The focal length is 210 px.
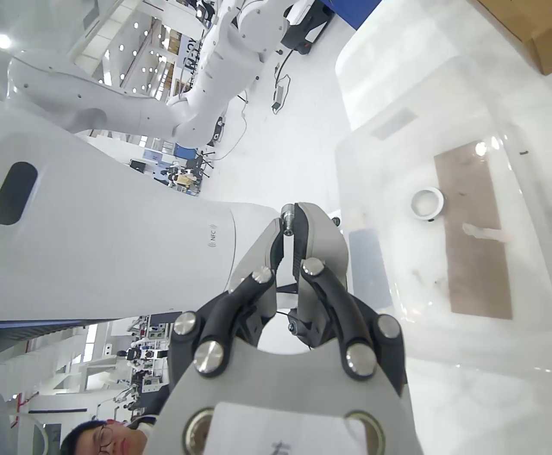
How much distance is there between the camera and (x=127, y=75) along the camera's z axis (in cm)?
430.2

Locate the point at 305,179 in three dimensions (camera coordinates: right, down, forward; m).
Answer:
(0.220, -0.329, 1.873)

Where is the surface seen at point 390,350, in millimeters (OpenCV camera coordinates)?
(34, 42, 63)

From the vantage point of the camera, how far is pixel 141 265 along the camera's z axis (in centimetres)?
27.1

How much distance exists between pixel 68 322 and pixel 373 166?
510 millimetres

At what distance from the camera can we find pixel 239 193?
121.70 inches

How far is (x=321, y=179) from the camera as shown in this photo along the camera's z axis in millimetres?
1695

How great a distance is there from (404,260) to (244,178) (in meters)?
2.924

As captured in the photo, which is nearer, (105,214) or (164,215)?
(105,214)

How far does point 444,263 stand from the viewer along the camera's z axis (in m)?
0.267

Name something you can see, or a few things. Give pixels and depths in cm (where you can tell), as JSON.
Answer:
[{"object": "white ring", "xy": [427, 202]}, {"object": "clear plastic bin", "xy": [379, 142]}, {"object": "small metal bolt", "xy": [287, 213], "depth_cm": 12.8}, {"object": "brown card sheet", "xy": [472, 267], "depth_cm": 24.1}]

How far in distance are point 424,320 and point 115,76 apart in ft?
20.859

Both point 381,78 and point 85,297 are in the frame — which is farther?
point 381,78

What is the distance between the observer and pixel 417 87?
9.54 inches

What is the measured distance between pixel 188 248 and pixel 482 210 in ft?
1.323

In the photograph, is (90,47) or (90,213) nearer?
(90,213)

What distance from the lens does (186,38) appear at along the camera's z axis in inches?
168.08

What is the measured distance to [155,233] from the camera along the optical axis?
0.959ft
